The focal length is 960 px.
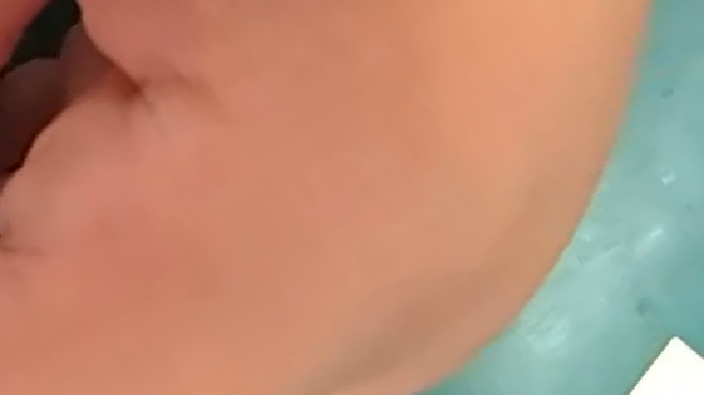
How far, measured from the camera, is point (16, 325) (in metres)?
0.061

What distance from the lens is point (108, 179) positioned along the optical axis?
60 millimetres

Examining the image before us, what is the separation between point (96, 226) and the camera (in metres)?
0.060

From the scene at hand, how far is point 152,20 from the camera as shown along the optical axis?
0.205ft

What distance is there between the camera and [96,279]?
2.37 inches

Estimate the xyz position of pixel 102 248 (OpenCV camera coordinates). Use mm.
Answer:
(-15, 3, 60)

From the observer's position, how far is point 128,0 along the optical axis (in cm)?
6.5

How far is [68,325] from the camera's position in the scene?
0.061 metres

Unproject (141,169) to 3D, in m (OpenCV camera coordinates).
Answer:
(-0.013, -0.002, 0.060)

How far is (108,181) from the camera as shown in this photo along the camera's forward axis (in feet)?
0.199

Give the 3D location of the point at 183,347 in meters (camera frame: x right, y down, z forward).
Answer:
(-0.010, 0.009, 0.060)

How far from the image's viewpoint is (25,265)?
6.3cm
